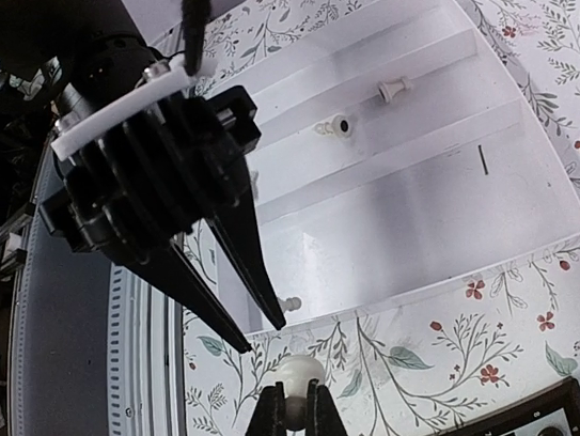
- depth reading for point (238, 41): 453 millimetres
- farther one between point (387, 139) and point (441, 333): point (387, 139)
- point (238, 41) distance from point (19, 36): 396 millimetres
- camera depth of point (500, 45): 257 millimetres
